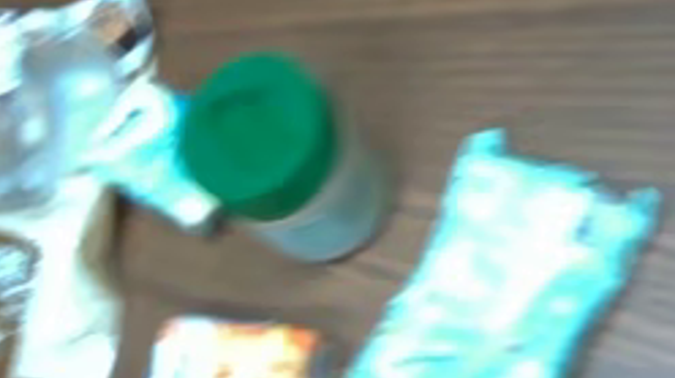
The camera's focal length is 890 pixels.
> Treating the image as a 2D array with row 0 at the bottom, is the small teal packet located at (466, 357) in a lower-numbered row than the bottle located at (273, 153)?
yes
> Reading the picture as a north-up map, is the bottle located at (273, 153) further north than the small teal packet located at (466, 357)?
yes
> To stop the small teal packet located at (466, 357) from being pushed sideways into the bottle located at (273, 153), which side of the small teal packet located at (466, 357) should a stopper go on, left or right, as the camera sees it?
left
